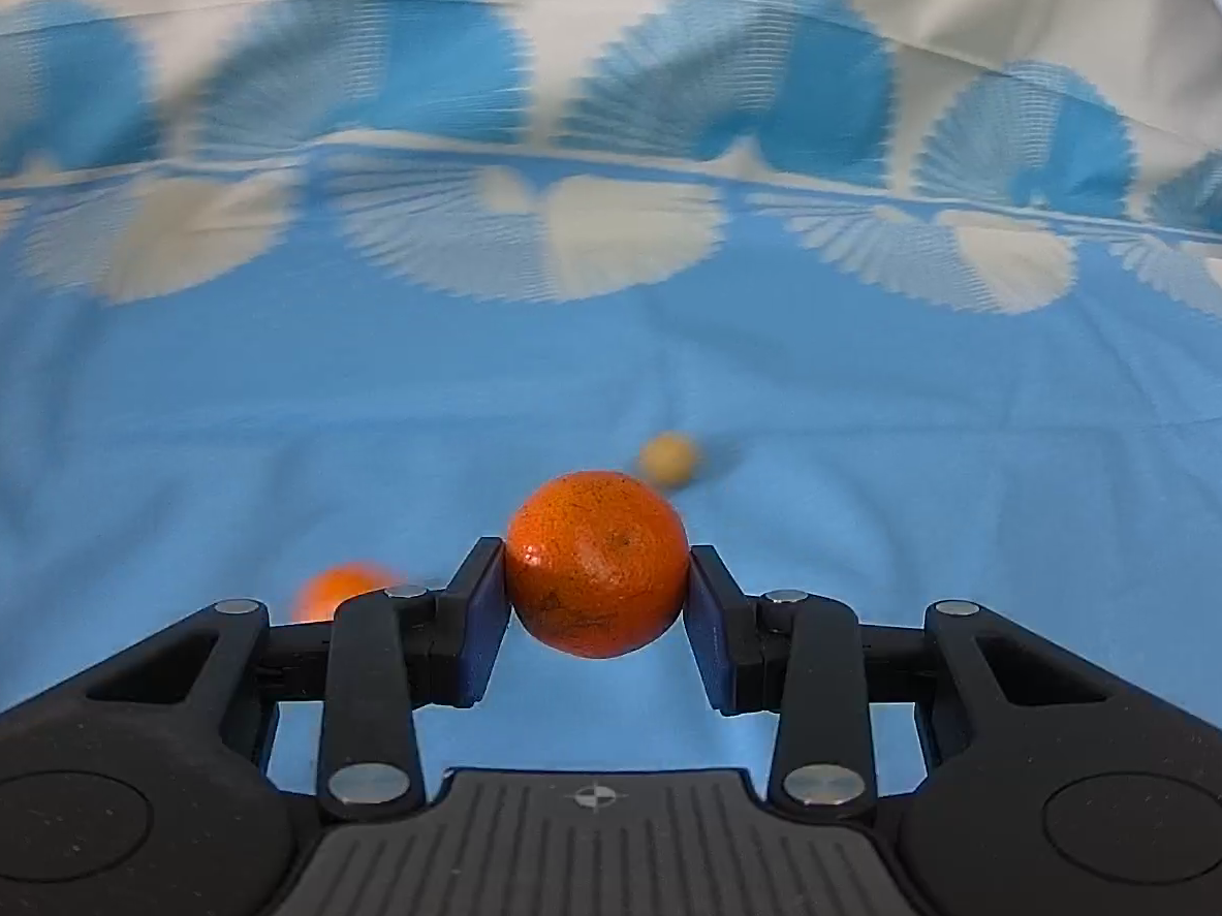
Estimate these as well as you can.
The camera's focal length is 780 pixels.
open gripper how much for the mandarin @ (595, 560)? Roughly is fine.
about 30 mm
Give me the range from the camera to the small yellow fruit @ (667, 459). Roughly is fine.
about 330 mm
